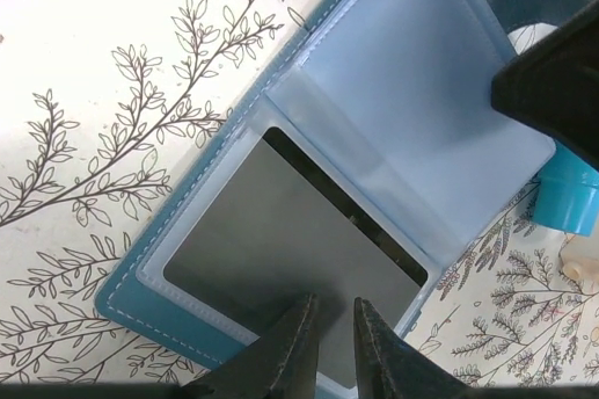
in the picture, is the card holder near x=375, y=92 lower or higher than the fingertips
The card holder near x=375, y=92 is higher in the picture.
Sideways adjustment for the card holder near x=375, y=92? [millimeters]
13 mm to the right to line up with the card holder near x=375, y=92.
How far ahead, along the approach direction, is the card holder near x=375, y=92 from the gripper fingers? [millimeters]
The card holder near x=375, y=92: 49 mm.
